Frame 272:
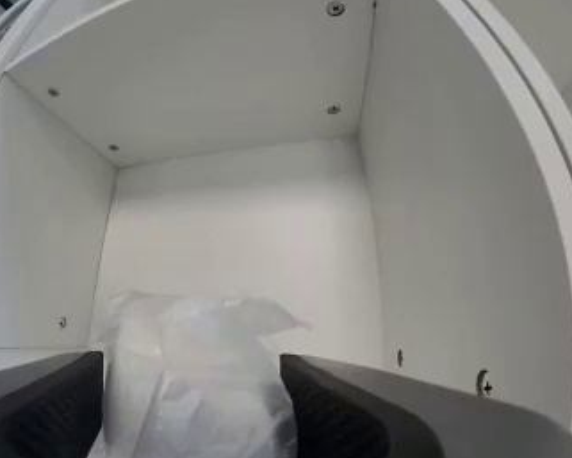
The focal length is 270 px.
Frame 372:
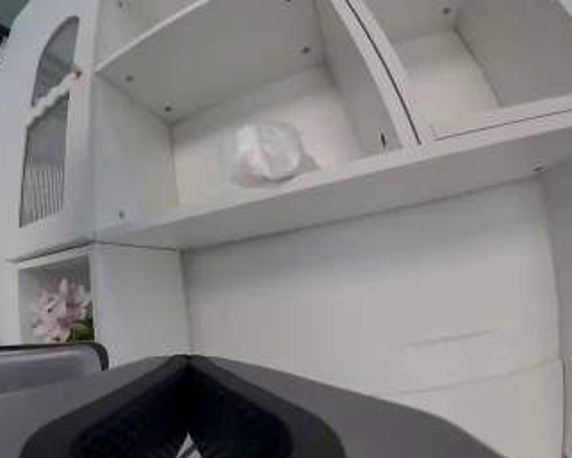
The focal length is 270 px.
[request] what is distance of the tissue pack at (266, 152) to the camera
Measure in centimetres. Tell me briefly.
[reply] Looks like 25.5 cm.
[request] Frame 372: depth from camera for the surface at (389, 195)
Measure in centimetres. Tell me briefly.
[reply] That's 35.8 cm.
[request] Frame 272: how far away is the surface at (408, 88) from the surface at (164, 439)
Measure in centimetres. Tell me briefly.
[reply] It's about 24.6 cm.
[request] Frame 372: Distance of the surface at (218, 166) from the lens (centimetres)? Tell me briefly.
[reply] Close to 55.1 cm.
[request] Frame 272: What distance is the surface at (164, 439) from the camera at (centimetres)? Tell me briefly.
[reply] 7.3 cm from the camera.
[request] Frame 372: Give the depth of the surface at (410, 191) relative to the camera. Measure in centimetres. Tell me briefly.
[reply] That's 36.4 cm.
